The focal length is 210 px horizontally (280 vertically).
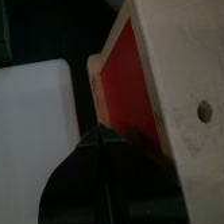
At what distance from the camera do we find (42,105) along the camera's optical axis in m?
0.20

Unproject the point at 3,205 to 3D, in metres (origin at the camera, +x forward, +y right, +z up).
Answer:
(0.175, -0.096, -0.062)

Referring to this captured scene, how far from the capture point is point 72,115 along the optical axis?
206 mm

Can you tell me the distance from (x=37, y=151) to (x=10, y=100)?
0.147 ft

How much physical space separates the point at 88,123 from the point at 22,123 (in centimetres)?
6.4

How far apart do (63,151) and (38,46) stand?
85mm

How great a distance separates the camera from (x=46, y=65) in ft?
0.68

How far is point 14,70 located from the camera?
19.6cm

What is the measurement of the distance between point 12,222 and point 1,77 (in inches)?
3.96

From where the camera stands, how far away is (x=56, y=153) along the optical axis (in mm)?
196

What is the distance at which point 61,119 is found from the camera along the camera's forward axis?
20.3 cm

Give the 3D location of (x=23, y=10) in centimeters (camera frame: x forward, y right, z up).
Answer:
(21.1, -9.2, 8.0)

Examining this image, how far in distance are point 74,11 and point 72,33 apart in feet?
0.07

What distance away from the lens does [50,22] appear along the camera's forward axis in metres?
0.22

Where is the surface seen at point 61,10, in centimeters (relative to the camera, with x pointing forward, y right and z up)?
(22.4, -5.5, 8.3)

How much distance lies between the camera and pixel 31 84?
199 mm

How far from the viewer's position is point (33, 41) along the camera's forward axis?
208 millimetres

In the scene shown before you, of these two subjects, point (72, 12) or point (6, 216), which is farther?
point (72, 12)

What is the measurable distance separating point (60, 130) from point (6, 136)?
1.96 inches
